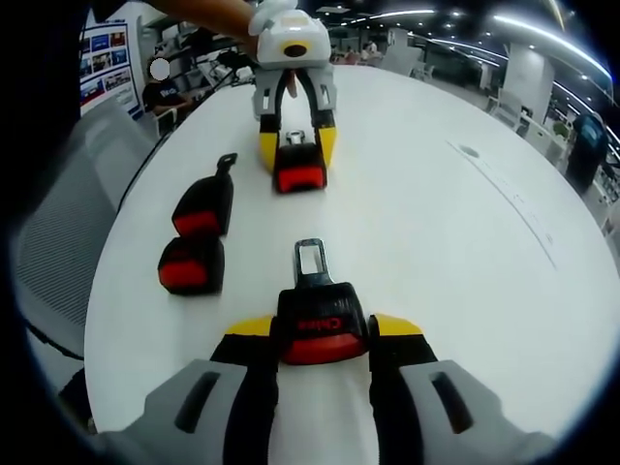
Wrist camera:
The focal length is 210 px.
In the real scene, the spot at pixel (341, 335) and the spot at pixel (323, 207) are separated by 124 millimetres, point to point.
The spot at pixel (412, 179) lies at roughly 224 millimetres from the camera.
In terms of distance to the camera, between the spot at pixel (323, 207) and the spot at pixel (341, 335) the larger belongs to the spot at pixel (323, 207).
